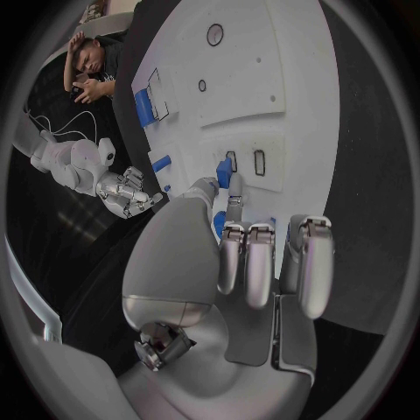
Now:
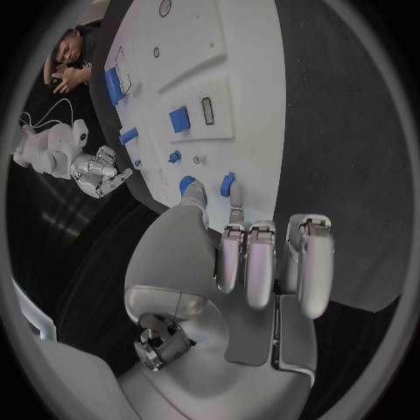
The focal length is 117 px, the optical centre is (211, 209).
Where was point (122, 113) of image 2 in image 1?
[151, 136]
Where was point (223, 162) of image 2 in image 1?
[266, 209]
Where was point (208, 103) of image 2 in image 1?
[261, 156]
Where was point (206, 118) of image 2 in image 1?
[256, 168]
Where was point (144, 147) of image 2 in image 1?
[178, 176]
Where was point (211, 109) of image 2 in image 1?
[263, 162]
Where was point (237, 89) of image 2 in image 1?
[291, 148]
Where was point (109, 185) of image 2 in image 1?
[138, 208]
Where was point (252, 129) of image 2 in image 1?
[300, 187]
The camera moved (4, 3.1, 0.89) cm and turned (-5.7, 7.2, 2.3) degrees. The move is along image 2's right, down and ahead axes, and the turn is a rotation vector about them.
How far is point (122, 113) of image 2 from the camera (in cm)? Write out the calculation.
Match in image 1: (151, 136)
Lens distortion: too large to triangulate
Estimated depth ≈ 21.5 cm
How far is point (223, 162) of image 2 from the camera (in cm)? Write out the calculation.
Match in image 1: (266, 209)
Lens distortion: too large to triangulate
Estimated depth ≈ 14.8 cm
